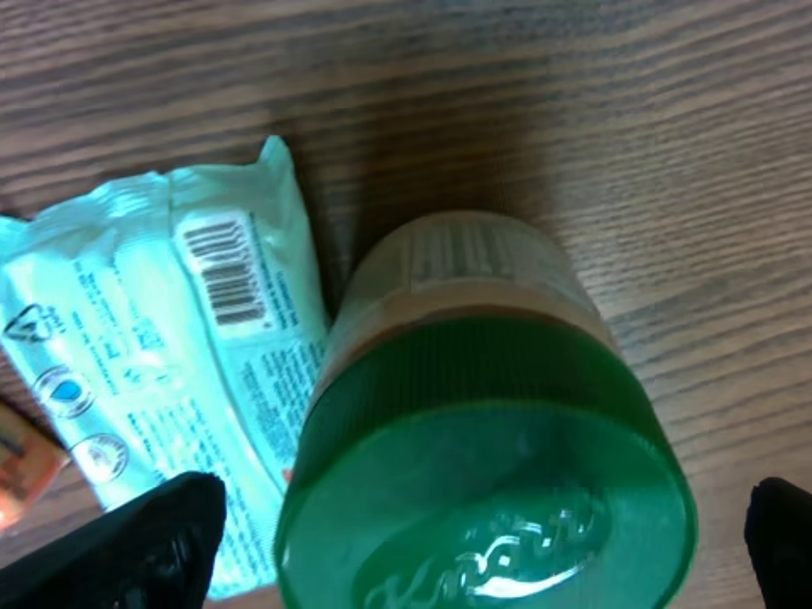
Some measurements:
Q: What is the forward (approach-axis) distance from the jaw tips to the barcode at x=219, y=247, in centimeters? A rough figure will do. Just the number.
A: 5
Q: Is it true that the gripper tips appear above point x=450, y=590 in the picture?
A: yes
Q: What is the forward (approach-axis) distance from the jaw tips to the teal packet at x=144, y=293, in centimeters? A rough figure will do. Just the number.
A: 4
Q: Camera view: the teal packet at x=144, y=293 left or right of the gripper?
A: left
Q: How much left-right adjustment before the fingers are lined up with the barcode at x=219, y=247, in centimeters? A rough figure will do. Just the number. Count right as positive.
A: -6
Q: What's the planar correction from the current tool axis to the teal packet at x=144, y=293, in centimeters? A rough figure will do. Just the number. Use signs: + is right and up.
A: (-8, 2)
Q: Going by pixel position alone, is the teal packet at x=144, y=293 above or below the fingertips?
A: above
